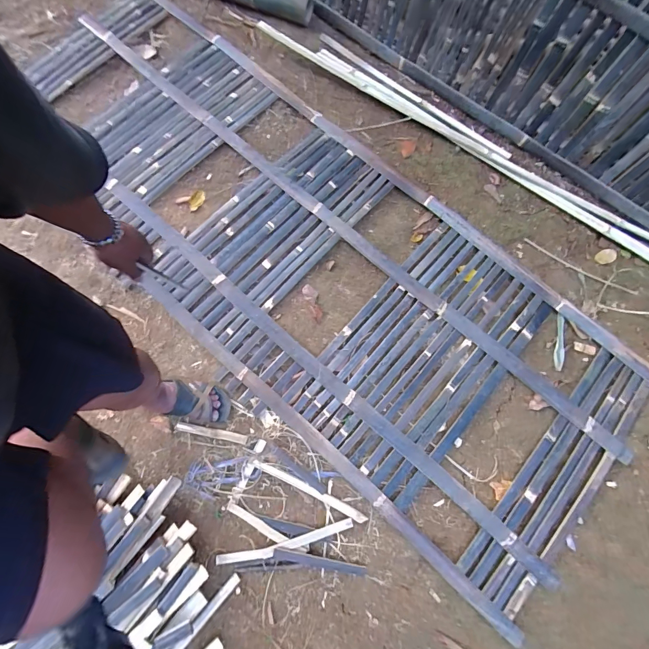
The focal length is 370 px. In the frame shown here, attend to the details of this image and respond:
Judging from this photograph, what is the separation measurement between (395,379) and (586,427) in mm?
570

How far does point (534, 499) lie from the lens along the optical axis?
1030 millimetres

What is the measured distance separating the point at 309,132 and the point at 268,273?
577 millimetres

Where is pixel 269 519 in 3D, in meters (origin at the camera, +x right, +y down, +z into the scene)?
(-0.151, 0.535, 1.044)

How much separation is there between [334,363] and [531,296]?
69.1 cm

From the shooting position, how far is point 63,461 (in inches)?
22.87

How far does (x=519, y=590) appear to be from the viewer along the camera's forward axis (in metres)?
0.97

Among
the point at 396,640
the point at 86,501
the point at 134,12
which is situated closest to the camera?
the point at 86,501

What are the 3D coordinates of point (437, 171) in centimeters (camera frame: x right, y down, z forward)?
(41.8, -56.5, 133.4)

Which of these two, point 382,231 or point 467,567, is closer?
point 467,567

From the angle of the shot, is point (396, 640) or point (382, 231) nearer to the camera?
point (396, 640)

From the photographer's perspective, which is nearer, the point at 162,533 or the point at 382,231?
the point at 162,533

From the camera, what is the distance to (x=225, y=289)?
1.20 m

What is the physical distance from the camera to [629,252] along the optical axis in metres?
1.27

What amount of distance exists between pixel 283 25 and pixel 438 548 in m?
2.01

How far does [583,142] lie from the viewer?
124.2cm

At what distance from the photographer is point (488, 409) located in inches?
43.52

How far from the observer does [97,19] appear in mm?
1481

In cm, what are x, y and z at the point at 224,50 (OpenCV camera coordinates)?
(-38.3, -105.3, 139.5)

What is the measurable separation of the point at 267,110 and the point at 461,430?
1.32 m

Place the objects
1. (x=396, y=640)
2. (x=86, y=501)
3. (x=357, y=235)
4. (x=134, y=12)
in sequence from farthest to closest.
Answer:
(x=134, y=12) > (x=357, y=235) > (x=396, y=640) > (x=86, y=501)

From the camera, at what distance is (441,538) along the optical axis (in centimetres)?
102.0

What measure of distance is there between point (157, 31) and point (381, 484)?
6.215 ft
